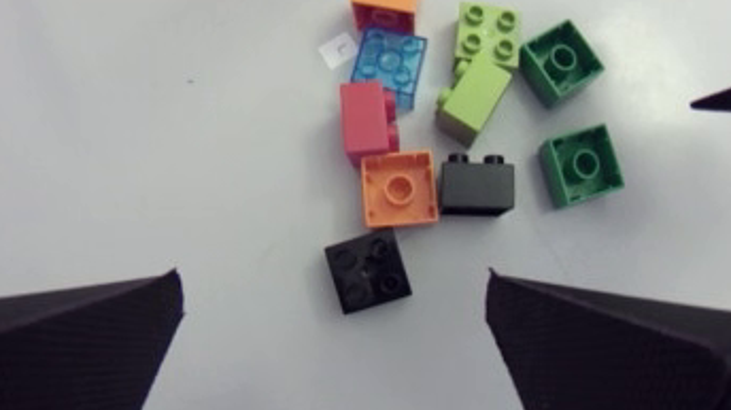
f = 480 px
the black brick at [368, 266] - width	3 cm
